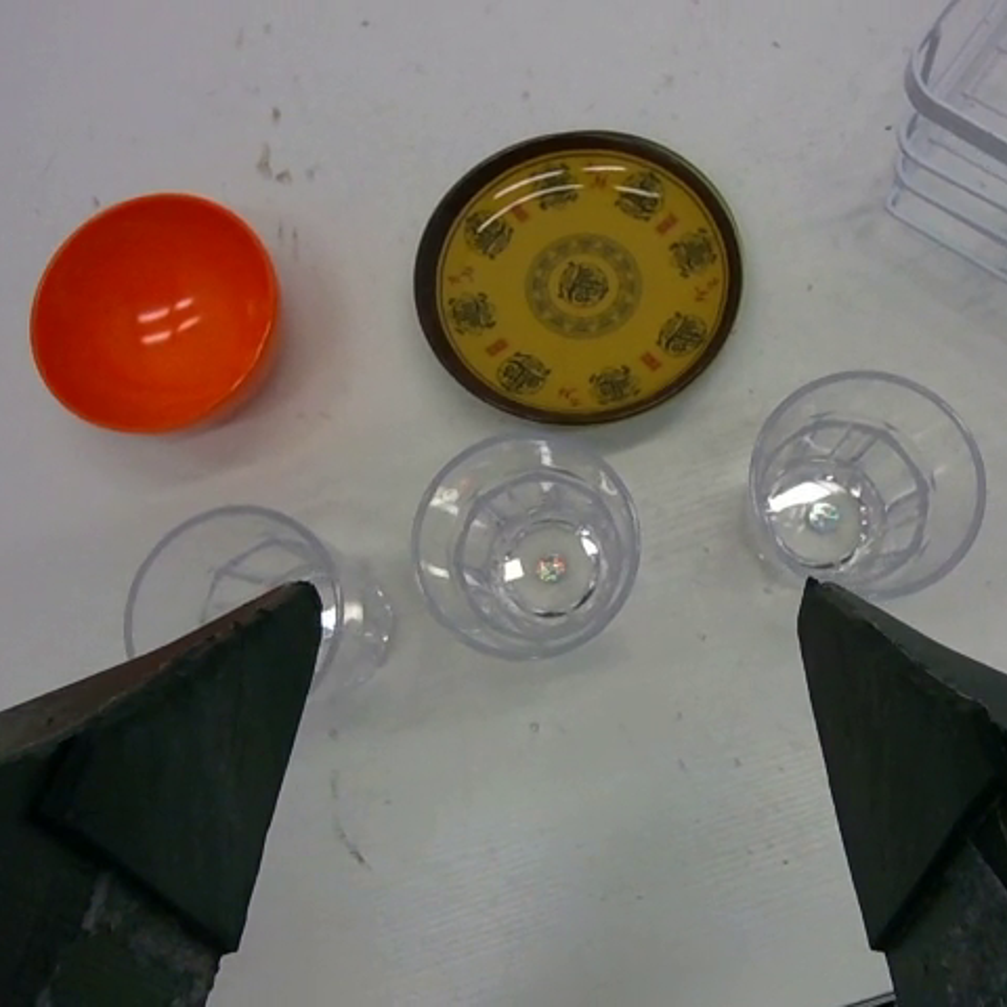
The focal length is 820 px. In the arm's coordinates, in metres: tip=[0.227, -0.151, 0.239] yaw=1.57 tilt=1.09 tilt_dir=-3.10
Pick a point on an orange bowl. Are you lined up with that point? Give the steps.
Orange bowl: pixel (156, 303)
Going straight down, the gripper lands at: (609, 685)
Error right in the image ≈ -0.213 m
Error up in the image ≈ 0.176 m
Image right, in the arm's axes = (cos(yaw), sin(yaw)) = (cos(1.57), sin(1.57)) = (0.001, 1.000)
Image up, in the arm's axes = (-sin(yaw), cos(yaw)) = (-1.000, 0.001)
Move = error right · image right + error up · image up = -0.213 · (0.001, 1.000) + 0.176 · (-1.000, 0.001) = (-0.176, -0.213) m
Target = tip + move = (0.227, -0.151) + (-0.176, -0.213) = (0.051, -0.364) m
Length of the move = √((-0.176)² + (-0.213)²) = 0.276 m
Lined up (within 0.02 m)? 0.276 ≥ 0.02, so no
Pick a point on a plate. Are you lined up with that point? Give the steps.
Plate: pixel (580, 261)
Going straight down, the gripper lands at: (609, 685)
Error right in the image ≈ -0.013 m
Error up in the image ≈ 0.199 m
Image right, in the arm's axes = (cos(yaw), sin(yaw)) = (cos(1.57), sin(1.57)) = (0.001, 1.000)
Image up, in the arm's axes = (-sin(yaw), cos(yaw)) = (-1.000, 0.001)
Move = error right · image right + error up · image up = -0.013 · (0.001, 1.000) + 0.199 · (-1.000, 0.001) = (-0.199, -0.013) m
Target = tip + move = (0.227, -0.151) + (-0.199, -0.013) = (0.028, -0.164) m
Length of the move = √((-0.199)² + (-0.013)²) = 0.199 m
Lined up (within 0.02 m)? 0.199 ≥ 0.02, so no
